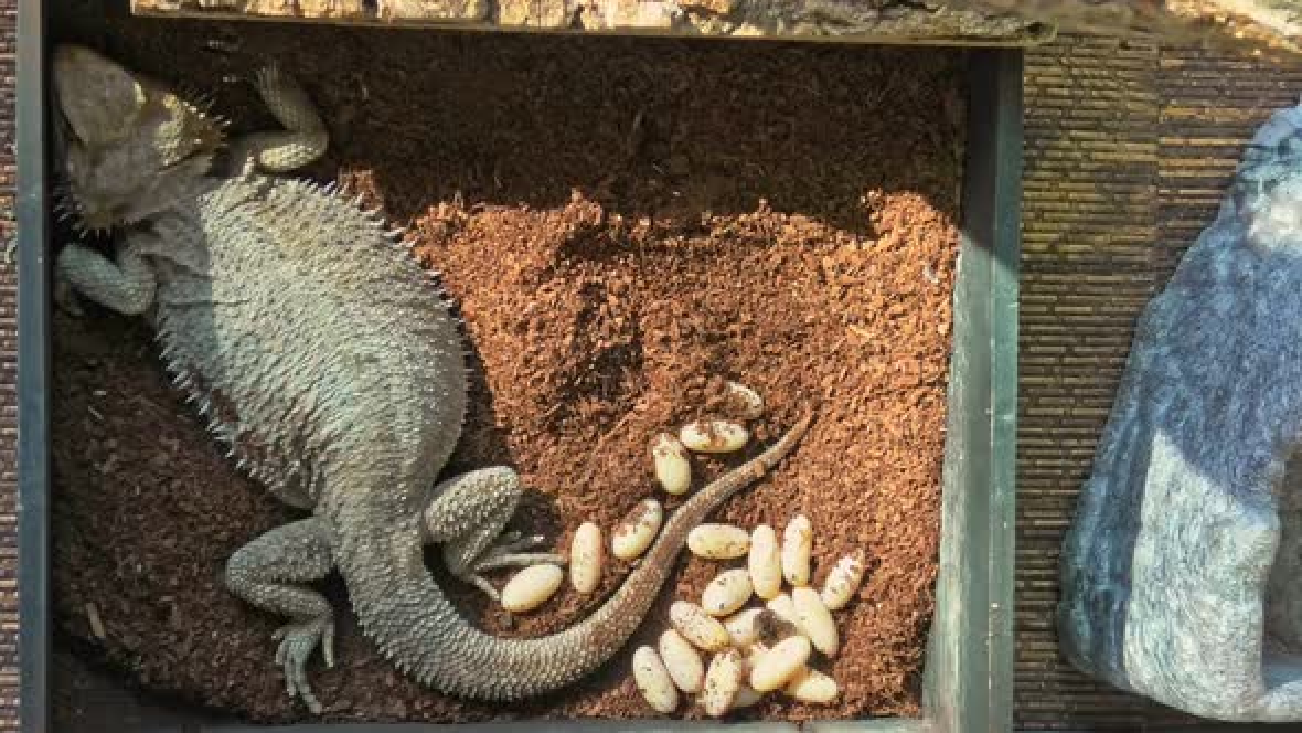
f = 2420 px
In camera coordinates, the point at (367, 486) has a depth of 0.992m.
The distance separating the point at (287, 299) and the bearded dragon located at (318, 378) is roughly 0.035m.
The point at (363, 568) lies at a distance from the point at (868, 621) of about 0.217m.
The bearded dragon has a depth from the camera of 0.990m.
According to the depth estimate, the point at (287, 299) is 0.987m from the camera.
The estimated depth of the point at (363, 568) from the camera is 0.995m.
